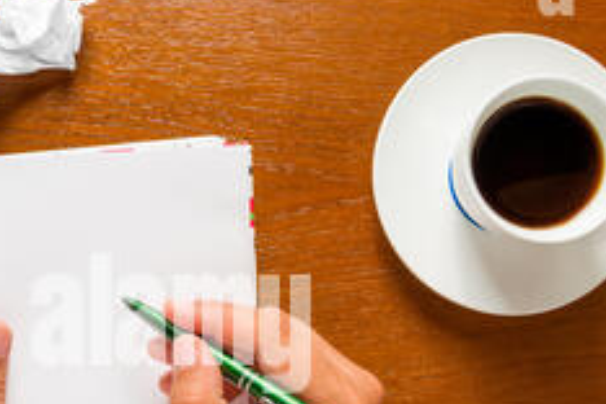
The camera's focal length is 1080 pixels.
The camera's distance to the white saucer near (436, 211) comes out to five hundred fifty-four millimetres.
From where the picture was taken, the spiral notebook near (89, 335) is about five hundred seventy millimetres away.
